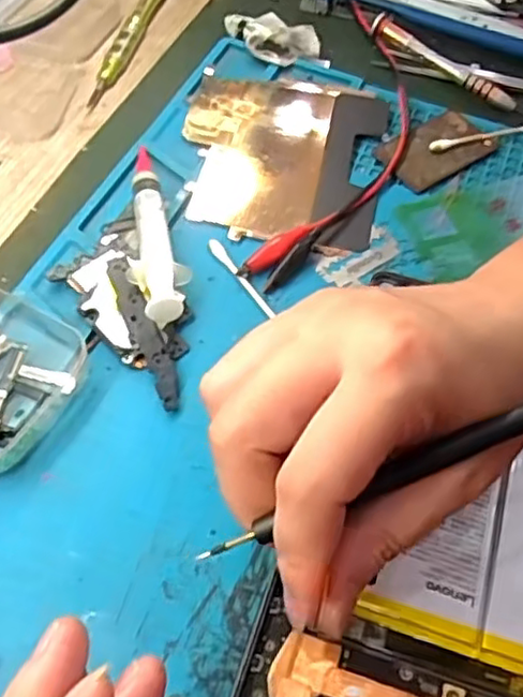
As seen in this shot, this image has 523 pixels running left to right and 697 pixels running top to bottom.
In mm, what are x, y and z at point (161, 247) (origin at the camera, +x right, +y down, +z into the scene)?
(-43, -44, 301)

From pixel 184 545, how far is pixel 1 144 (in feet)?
0.739

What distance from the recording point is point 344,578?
0.684 ft

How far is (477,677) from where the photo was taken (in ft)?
0.738

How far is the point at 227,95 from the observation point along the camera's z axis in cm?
36.7

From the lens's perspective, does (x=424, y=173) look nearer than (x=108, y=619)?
No

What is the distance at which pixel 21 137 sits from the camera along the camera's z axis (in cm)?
35.9

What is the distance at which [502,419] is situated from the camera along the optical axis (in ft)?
0.674

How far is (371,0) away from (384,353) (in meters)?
0.311

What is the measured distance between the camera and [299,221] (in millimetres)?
327

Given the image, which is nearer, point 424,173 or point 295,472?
point 295,472

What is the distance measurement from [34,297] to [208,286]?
0.072m

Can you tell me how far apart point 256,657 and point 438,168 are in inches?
9.46

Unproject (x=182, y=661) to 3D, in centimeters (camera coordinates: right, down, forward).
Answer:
(-2.4, 9.7, 23.1)

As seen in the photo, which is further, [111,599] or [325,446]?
[111,599]

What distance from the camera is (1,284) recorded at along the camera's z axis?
1.016ft

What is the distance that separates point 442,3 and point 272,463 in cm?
34.3

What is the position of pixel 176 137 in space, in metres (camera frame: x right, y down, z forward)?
(-0.043, -0.107, 0.349)

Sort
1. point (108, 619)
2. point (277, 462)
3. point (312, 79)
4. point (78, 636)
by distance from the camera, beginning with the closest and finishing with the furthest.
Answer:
point (78, 636)
point (277, 462)
point (108, 619)
point (312, 79)

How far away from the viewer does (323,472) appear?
189 millimetres

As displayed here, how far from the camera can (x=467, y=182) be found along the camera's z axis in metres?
0.346

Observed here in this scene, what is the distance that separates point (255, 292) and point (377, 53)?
18.5cm

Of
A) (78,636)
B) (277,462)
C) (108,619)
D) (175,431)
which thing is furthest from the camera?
(175,431)
